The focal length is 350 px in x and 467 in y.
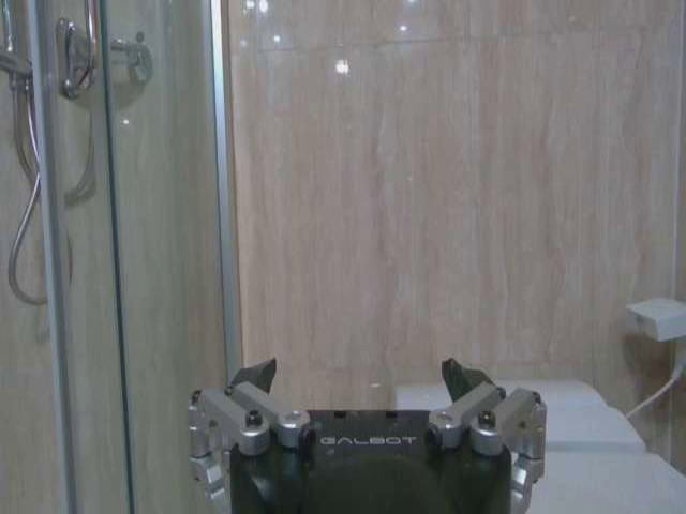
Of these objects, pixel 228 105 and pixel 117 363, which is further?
pixel 228 105

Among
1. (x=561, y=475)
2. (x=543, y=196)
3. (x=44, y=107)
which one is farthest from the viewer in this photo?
(x=543, y=196)

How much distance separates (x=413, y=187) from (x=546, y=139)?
328 millimetres

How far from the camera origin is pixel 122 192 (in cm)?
52.9

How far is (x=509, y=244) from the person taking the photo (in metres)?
0.847

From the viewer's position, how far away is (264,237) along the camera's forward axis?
0.878m

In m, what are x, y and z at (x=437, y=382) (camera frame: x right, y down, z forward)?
(0.228, 0.227, 0.870)

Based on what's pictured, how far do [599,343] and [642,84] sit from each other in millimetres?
471

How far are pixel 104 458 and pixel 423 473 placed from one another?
0.551 meters

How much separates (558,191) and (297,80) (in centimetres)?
66.8

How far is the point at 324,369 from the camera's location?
88.3 centimetres

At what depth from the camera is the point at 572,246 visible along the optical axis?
2.751ft

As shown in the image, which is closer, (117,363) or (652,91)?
(117,363)

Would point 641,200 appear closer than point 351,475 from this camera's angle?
No

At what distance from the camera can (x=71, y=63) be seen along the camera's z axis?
45.4 cm

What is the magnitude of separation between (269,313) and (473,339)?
513 millimetres

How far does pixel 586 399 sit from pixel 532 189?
37.3 cm

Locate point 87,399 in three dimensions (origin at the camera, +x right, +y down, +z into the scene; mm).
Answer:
(-359, 143, 479)

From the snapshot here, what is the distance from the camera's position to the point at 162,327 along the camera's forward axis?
63.7 cm

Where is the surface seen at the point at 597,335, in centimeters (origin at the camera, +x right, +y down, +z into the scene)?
(61.2, 13.4, 84.3)

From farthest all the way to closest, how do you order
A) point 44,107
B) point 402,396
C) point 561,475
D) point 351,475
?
1. point 402,396
2. point 561,475
3. point 44,107
4. point 351,475

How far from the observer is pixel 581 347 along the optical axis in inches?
33.33

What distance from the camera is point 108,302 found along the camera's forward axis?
1.681 feet
